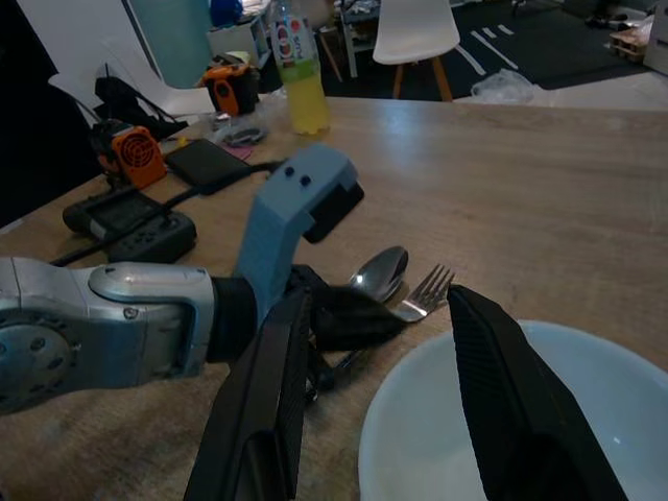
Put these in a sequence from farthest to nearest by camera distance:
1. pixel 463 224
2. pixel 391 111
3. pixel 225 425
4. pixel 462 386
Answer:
pixel 391 111 → pixel 463 224 → pixel 462 386 → pixel 225 425

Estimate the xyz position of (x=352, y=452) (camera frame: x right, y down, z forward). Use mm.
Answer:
(7, 115, 224)

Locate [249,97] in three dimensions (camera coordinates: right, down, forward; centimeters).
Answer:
(-15.0, -24.2, 69.0)

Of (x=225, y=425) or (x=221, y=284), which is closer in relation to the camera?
(x=225, y=425)

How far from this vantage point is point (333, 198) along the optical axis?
208 millimetres

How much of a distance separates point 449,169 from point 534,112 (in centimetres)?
16.4

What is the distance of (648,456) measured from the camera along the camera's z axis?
17.8cm

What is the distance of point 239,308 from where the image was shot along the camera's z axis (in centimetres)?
21.7

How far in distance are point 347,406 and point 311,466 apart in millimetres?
38

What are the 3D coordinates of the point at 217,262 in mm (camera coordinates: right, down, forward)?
(-120, 20, 406)

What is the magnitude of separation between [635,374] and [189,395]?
0.841ft

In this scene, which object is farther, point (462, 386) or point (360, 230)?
point (360, 230)

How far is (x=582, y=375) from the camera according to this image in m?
0.201

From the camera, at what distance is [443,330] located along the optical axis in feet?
0.903

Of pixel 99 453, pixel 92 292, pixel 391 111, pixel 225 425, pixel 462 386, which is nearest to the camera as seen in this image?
pixel 225 425

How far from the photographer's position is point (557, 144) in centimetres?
44.1

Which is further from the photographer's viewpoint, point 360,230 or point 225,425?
point 360,230

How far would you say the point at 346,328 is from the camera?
0.796ft

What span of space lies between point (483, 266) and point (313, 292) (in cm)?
15.0

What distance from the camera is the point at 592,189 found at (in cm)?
36.7

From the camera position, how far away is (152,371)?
203mm

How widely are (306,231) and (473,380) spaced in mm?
134
